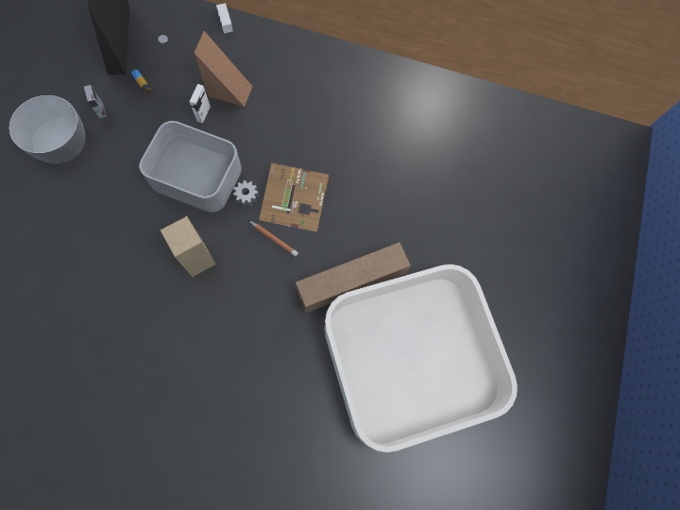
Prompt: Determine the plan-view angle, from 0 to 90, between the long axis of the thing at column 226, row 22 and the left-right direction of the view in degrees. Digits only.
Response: 73

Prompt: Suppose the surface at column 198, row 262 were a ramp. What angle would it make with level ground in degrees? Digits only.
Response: 90

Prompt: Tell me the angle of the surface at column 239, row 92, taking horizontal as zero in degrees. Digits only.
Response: 60

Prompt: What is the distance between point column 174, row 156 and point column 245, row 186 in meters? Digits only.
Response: 0.146

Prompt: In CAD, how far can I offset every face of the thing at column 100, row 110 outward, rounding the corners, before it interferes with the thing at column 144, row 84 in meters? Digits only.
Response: 0.073

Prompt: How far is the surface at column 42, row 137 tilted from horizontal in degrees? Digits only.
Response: 0

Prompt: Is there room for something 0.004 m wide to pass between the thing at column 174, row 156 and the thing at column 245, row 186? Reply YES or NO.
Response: YES

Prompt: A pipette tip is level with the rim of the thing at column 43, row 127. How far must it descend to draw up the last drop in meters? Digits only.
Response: 0.055

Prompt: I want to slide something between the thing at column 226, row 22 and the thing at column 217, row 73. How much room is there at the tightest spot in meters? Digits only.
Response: 0.098

